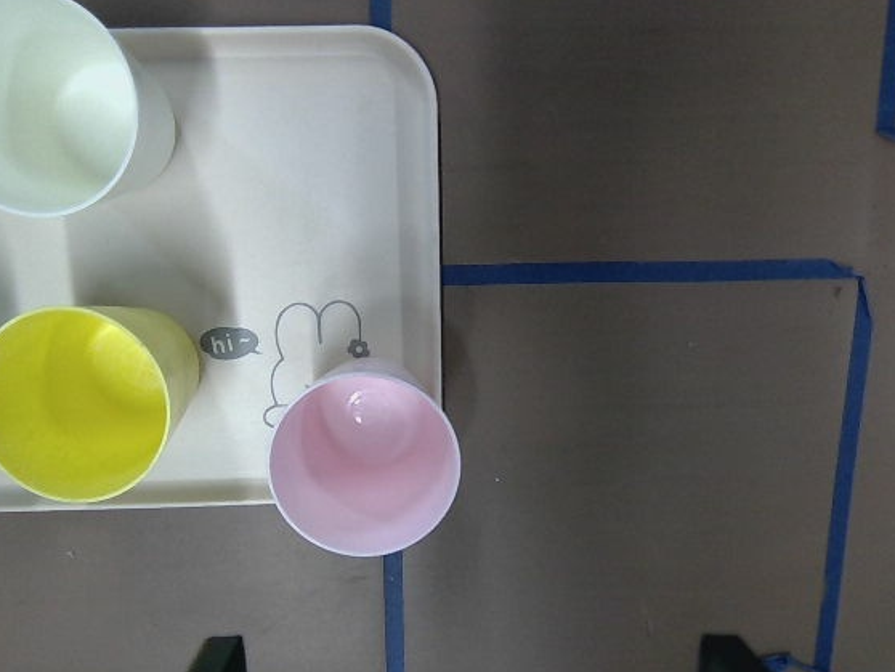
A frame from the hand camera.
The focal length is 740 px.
If a vertical line through the gripper splits the frame and I delete the piece holding the pale pink plastic cup at x=364, y=448, is it the left or right piece that gets deleted?
left
If you cut the photo in half but wanted to keep the part of the tray at x=283, y=236, which half would you keep, left or right?
left
